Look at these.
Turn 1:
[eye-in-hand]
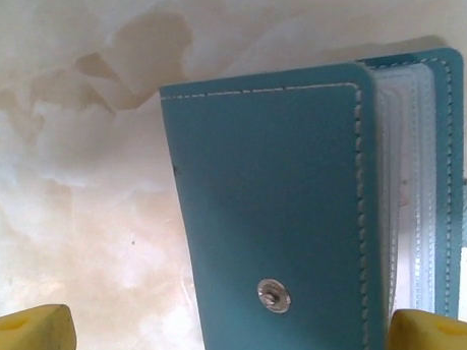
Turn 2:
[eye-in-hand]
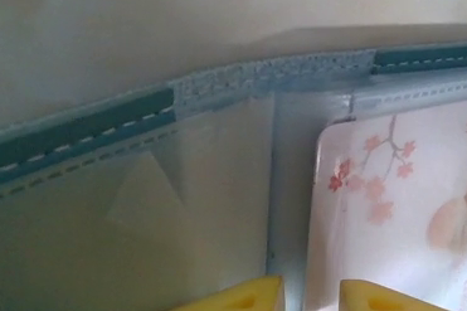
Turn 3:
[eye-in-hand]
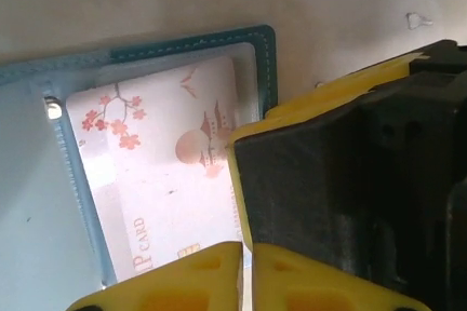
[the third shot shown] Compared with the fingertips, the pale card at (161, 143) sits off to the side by 29 mm left.
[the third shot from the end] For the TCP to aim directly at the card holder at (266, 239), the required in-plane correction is 9 mm right and 16 mm up.
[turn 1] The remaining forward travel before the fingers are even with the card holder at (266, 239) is 13 mm.
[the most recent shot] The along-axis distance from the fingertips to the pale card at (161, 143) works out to 53 mm.
